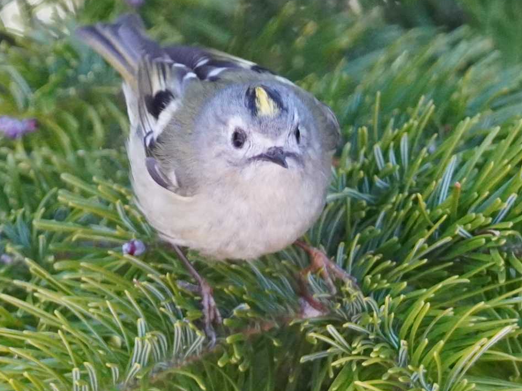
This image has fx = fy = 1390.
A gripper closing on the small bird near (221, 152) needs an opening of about 40 mm.
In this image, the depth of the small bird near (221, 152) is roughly 291 mm.
